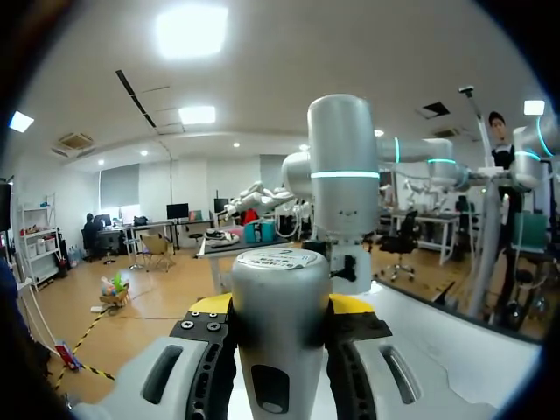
(1) The point at x=151, y=220 and the probe at x=280, y=325: which one is nearer to the camera?
Solution: The probe at x=280, y=325
(2) What distance is the point at x=134, y=191 from the camera at? No need to be exact.
Solution: 375 centimeters
(3) Camera-to-point at x=156, y=125 range? No need to be exact.
Solution: 242 centimeters
(4) Say whether the point at x=144, y=199 is located less than 200 centimeters from the camera that shot this. Yes or no?
Solution: No
